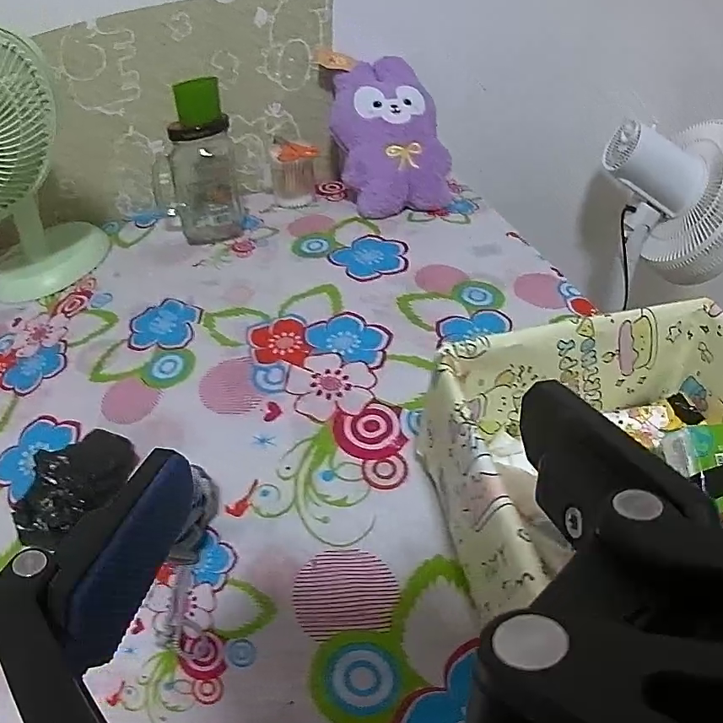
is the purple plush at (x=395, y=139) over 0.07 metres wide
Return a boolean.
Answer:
True
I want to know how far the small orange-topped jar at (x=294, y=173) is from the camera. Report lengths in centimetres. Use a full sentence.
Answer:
The small orange-topped jar at (x=294, y=173) lies at roughly 61.9 centimetres from the camera.
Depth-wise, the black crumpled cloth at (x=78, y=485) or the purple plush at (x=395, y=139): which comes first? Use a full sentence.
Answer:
Looking at the black crumpled cloth at (x=78, y=485) and the purple plush at (x=395, y=139), the camera sits closer to the black crumpled cloth.
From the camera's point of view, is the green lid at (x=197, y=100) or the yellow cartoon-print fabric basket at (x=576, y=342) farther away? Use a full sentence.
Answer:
Looking at the yellow cartoon-print fabric basket at (x=576, y=342) and the green lid at (x=197, y=100), the one further back is the green lid.
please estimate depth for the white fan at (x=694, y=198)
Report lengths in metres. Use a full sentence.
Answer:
The distance between the lens and the white fan at (x=694, y=198) is 0.699 metres.
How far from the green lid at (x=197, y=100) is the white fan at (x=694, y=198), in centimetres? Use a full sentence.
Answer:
The estimated distance from the green lid at (x=197, y=100) to the white fan at (x=694, y=198) is 70.0 centimetres.
